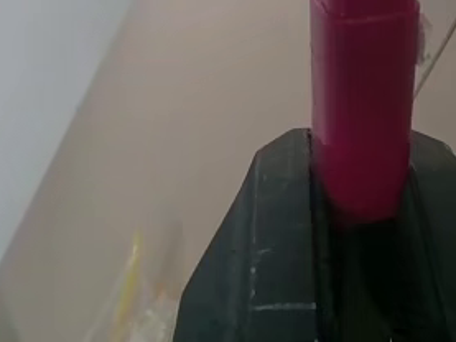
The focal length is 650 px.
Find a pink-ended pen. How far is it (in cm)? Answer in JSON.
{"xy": [366, 50], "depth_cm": 6.6}
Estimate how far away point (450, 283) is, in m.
0.06
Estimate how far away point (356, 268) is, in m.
0.07
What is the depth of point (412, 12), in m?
0.07
